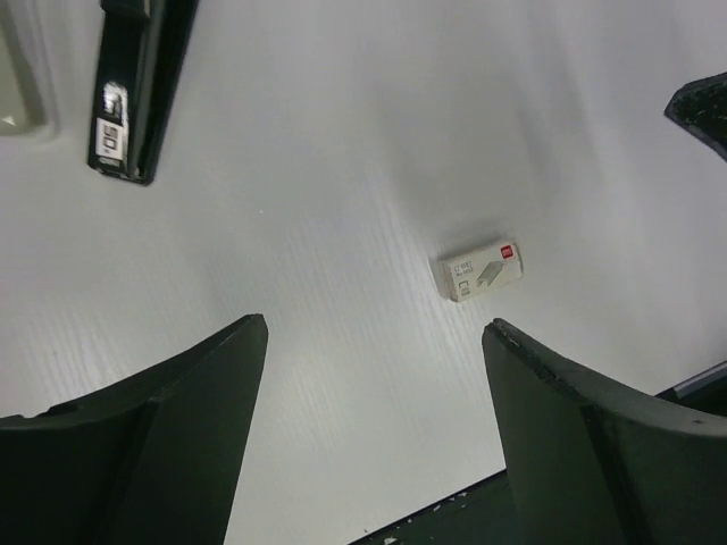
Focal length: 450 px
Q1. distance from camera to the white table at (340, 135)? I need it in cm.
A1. 30.5

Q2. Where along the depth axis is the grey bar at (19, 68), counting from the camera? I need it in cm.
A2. 24.0

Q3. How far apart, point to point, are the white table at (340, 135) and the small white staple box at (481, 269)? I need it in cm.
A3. 13.7

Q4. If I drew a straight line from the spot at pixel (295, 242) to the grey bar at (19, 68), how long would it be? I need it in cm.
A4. 17.9

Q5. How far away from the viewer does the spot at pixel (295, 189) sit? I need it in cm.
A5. 30.1

